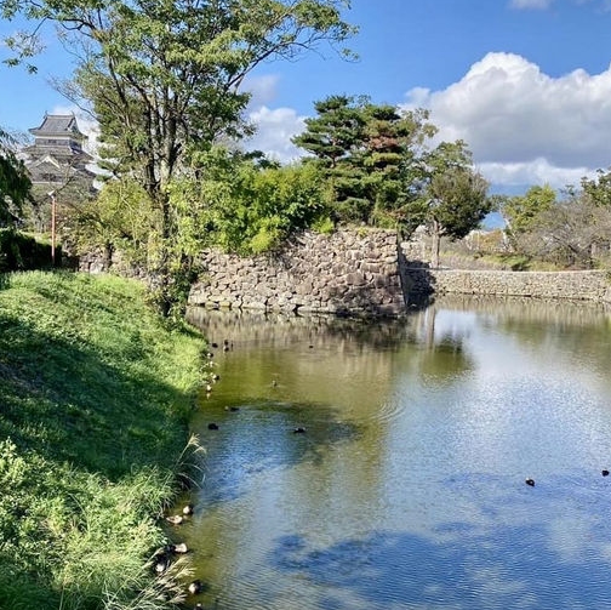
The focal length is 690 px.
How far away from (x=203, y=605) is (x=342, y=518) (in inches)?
88.5

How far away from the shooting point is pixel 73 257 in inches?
944

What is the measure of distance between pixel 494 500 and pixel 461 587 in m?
2.25

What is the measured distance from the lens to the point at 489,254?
153 feet

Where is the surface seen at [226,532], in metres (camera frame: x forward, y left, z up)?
(7.15, 0.82, -2.35)

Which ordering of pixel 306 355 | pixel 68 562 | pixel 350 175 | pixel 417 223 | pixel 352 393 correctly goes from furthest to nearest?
pixel 417 223 → pixel 350 175 → pixel 306 355 → pixel 352 393 → pixel 68 562

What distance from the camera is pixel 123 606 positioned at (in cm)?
513

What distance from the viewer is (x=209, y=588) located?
607cm

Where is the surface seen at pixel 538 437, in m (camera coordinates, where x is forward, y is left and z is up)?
(11.06, -3.79, -2.15)

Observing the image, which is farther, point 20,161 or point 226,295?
point 226,295

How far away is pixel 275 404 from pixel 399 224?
29.3 metres

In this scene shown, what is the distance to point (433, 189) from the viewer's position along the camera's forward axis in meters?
43.2

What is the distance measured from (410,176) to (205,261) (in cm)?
1753

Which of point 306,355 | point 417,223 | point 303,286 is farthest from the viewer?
point 417,223

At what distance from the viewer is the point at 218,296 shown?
2751 centimetres

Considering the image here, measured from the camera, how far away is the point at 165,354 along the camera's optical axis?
13720mm

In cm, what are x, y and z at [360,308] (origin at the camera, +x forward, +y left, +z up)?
(2647, -213, -14)

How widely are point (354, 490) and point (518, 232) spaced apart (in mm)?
40586

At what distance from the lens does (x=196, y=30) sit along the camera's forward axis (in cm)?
1509

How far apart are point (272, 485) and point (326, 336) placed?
40.7ft

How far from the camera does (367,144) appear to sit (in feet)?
119

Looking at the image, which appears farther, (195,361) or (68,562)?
(195,361)

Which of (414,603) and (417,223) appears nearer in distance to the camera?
(414,603)
